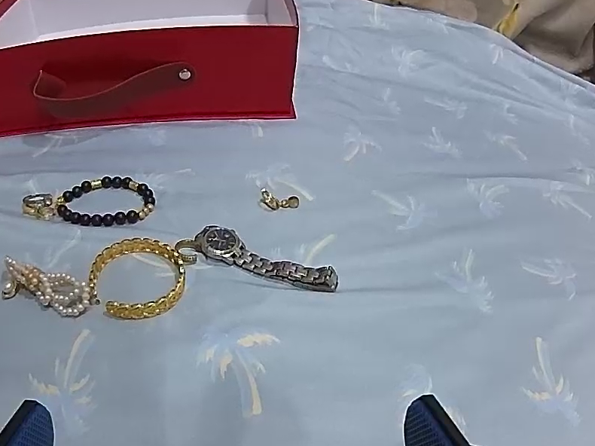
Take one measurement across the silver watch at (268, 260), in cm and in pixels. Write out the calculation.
Actual size ≈ 9.1 cm
Edges: (194, 235), (337, 284)
Size in the image = √((337 - 194)² + (284 - 235)²) = 151 px
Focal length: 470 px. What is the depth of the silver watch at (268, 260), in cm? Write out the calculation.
Distance from the camera = focal length · actual size / size in the image = 470 · 9.1 / 151 = 28.3 cm
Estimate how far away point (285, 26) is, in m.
0.335
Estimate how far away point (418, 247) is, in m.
0.292
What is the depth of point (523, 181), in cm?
35.1
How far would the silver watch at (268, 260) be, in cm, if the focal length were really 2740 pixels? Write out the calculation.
Distance from the camera = focal length · actual size / size in the image = 2740 · 9.1 / 151 = 165.1 cm
